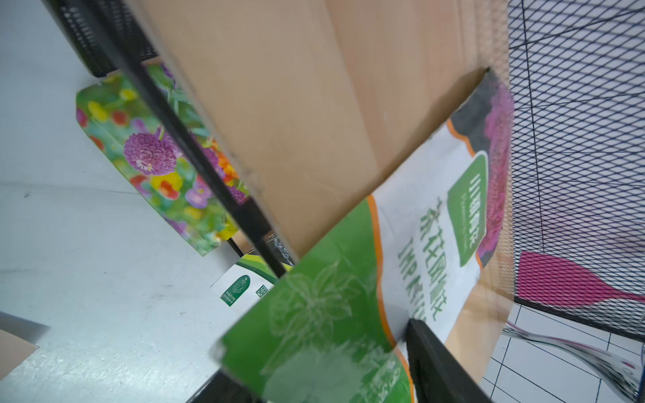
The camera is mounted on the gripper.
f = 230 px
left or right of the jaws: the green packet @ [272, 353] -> left
